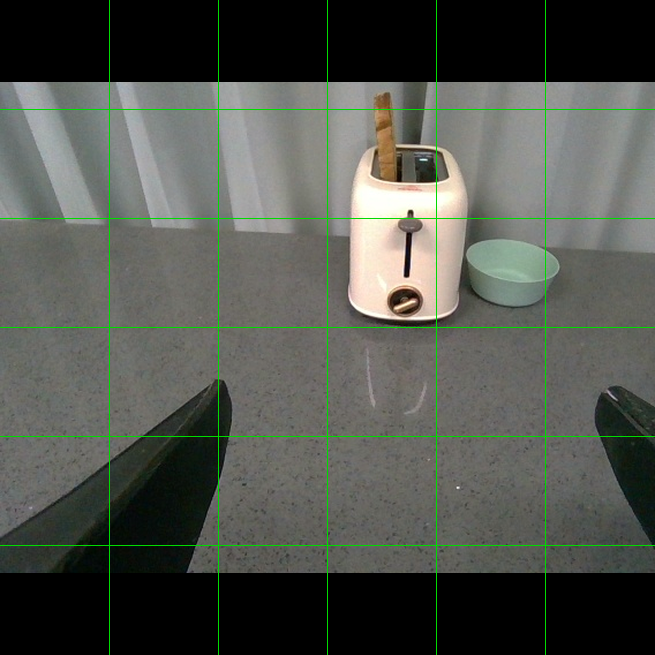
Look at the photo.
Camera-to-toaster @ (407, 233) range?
18.6 inches

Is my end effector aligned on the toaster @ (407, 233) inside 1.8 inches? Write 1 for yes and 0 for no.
0

